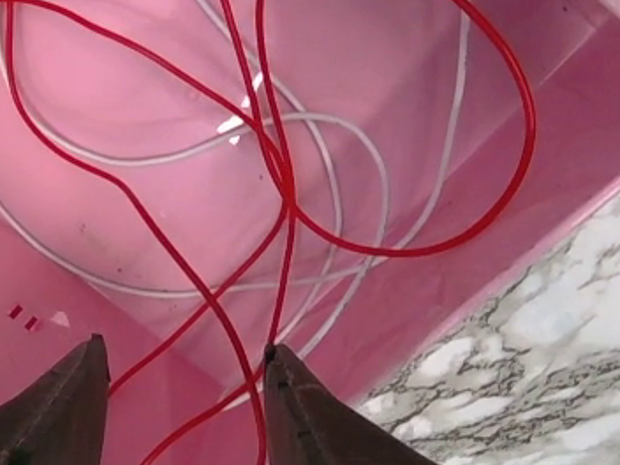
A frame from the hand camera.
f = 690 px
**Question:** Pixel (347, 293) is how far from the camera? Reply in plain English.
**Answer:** Seen from the camera, pixel (347, 293) lies at a depth of 0.207 m.

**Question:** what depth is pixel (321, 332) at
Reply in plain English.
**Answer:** The camera sees pixel (321, 332) at a depth of 0.203 m.

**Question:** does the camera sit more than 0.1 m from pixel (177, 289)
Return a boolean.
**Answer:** True

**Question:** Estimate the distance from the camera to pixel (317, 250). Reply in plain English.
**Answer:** Seen from the camera, pixel (317, 250) lies at a depth of 0.218 m.

